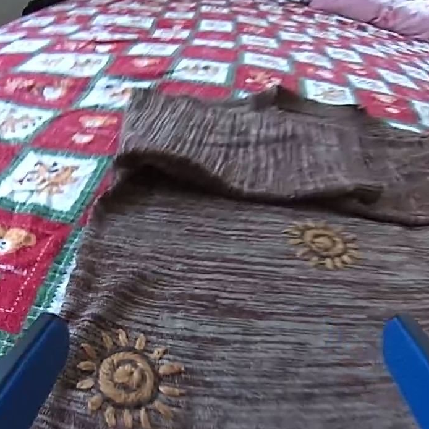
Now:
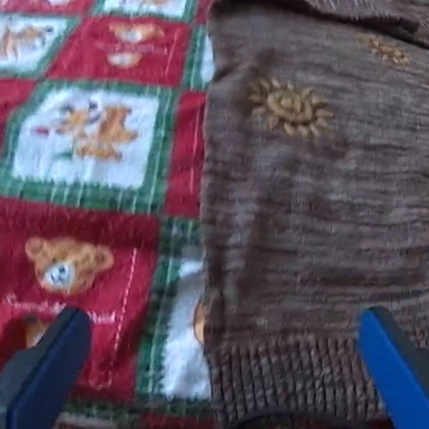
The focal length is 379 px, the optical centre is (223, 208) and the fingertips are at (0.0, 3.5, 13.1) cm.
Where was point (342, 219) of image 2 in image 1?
out of view
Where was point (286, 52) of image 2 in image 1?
[162, 278]
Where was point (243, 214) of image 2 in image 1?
out of view
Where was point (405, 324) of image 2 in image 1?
out of view
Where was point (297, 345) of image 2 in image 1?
out of view
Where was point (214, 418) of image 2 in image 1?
out of view
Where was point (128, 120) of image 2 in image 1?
out of view
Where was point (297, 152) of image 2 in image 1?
out of view
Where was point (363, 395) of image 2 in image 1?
out of view
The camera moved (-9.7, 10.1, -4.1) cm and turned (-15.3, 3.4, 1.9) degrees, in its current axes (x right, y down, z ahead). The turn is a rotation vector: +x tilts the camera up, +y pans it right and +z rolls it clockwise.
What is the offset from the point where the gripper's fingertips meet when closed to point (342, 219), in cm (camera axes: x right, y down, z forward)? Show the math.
Same point in image 1: out of view, so can't triangulate
Depth by eye ≈ 18.5 cm
Right of the camera ≈ 6.0 cm
Down from the camera ≈ 0.6 cm
Offset = (right, down, depth) − fingertips = (6.0, 0.6, 18.5) − (0.0, 3.5, 13.1) = (6.0, -2.9, 5.4) cm
Between the fingers? no
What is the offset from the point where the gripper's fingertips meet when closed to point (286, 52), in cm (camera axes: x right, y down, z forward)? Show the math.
Same point in image 1: (162, 278)
Lens distortion: large, but it mostly cancels out here
Without the rotation = (162, 278) rotated by (15.3, -3.4, -1.9) degrees = (140, 178)
Disparity in x = 140 − 286 = -146 px
Pixels from centre = 140 − 223 = -83 px
Depth = (focal length × move right − pixels from centre × move ahead) ÷ disparity = (379 × (-9.7) − (-83) × (-4.1)) ÷ (-146) = (-3676.3 − 340.3) ÷ (-146) = -4016.6 ÷ (-146) = 27.5 cm
Right of the camera ≈ 4.9 cm
Down from the camera ≈ -12.2 cm
Offset = (right, down, depth) − fingertips = (4.9, -12.2, 27.5) − (0.0, 3.5, 13.1) = (4.9, -15.7, 14.4) cm
Between the fingers? no
